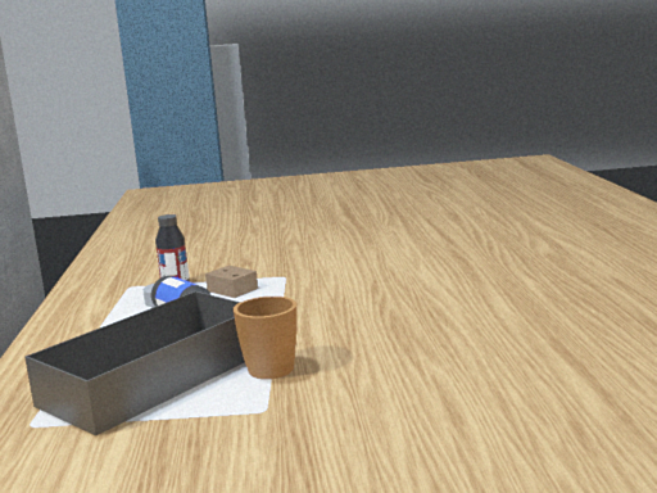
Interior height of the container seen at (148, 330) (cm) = 6
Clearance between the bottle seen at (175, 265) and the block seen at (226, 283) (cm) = 4
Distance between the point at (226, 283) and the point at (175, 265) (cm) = 10
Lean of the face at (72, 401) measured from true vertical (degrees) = 0
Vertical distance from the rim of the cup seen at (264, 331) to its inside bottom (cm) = 8
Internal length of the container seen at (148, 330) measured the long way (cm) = 25
